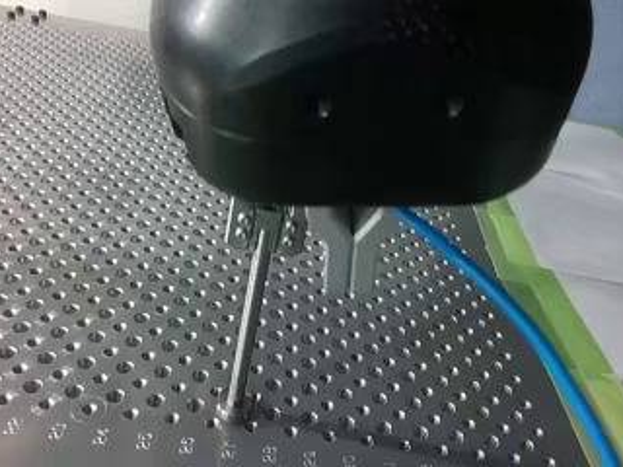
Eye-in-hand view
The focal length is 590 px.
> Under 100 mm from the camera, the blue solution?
The camera can't see the blue solution from here.
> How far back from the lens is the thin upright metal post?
270 mm or so.
